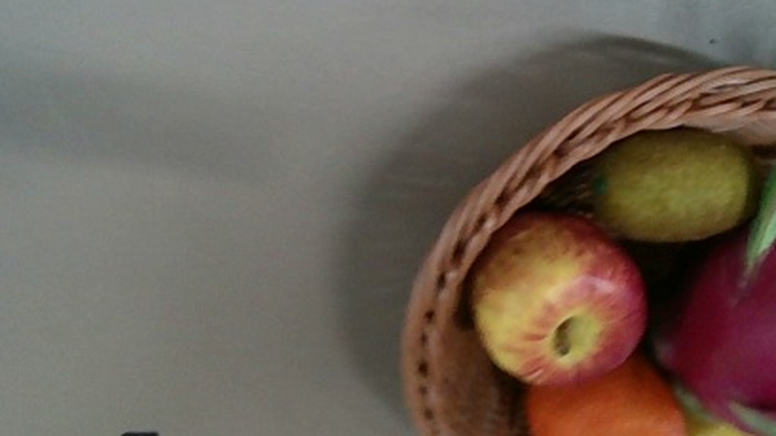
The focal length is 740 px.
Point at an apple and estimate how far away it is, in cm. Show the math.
Position in the image: (556, 289)
Edge pixels: (471, 298), (646, 298)
Size in pixels = 646 - 471 = 175 px
Actual size ~ 6.8 cm
Depth = focal length * actual size / size in pixels = 740 * 6.8 / 175 = 28.8 cm
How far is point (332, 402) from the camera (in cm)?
38.0
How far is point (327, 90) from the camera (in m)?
0.311
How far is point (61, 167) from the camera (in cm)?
31.3
